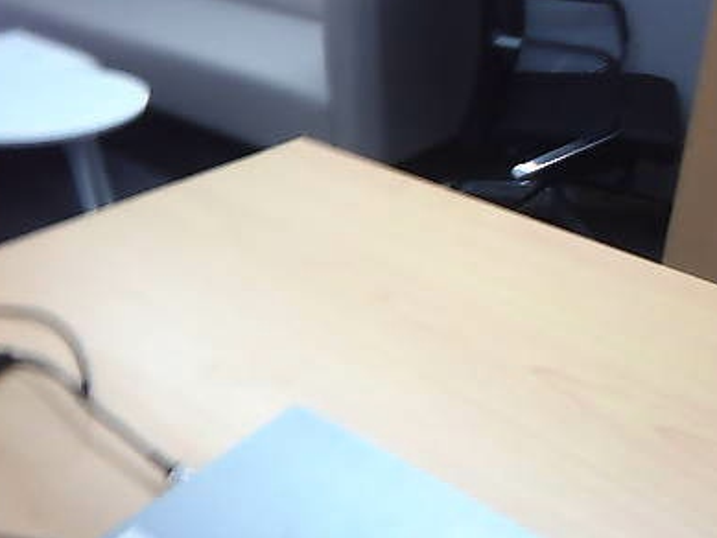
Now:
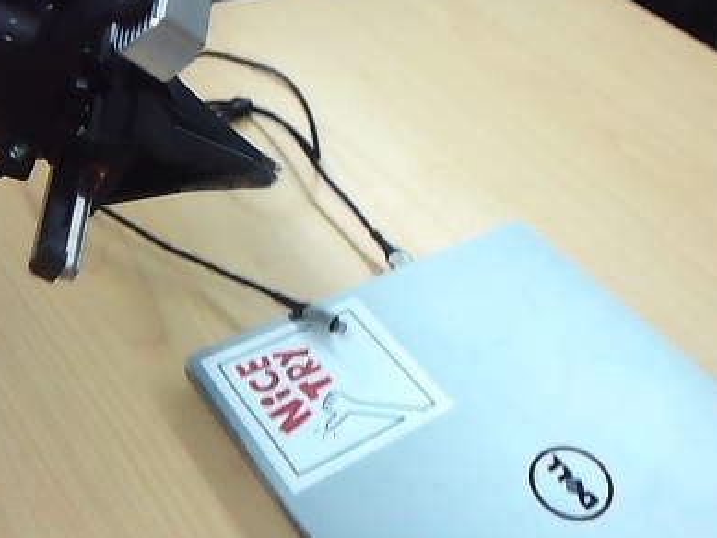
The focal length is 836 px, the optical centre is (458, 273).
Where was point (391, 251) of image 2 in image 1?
[170, 469]
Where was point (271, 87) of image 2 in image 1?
[31, 332]
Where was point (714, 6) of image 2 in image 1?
[495, 143]
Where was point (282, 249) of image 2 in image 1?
[57, 495]
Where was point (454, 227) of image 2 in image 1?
[238, 425]
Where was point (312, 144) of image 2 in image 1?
[80, 378]
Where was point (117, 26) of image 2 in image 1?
out of view
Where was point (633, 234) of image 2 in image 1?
[414, 387]
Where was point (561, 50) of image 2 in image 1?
[328, 227]
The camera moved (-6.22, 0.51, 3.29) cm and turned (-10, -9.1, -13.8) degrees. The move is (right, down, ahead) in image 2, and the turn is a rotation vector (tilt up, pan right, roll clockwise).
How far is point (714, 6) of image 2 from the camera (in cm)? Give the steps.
In image 1: (495, 143)
Lens distortion: small
With the camera's turn undone = (495, 143) rotated by (10, 9.1, 13.8) degrees = (684, 14)
Shift in x = 684 - 714 = -30 px
Pixels from centre = 684 - 458 = 226 px
Depth = (focal length * move right - pixels from centre * move ahead) / shift = (836 * (-6.22) - 226 * 3.29) / (-30) = (-5199.92 - 743.54) / (-30) = -5943.46 / (-30) = 198.1 cm
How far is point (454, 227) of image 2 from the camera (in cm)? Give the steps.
In image 1: (238, 425)
Lens distortion: small
With the camera's turn undone = (238, 425) rotated by (10, 9.1, 13.8) degrees = (365, 238)
Shift in x = 365 - 454 = -89 px
Pixels from centre = 365 - 458 = -93 px
Depth = (focal length * move right - pixels from centre * move ahead) / shift = (836 * (-6.22) - (-93) * 3.29) / (-89) = (-5199.92 - (-305.97)) / (-89) = -4893.95 / (-89) = 55.0 cm
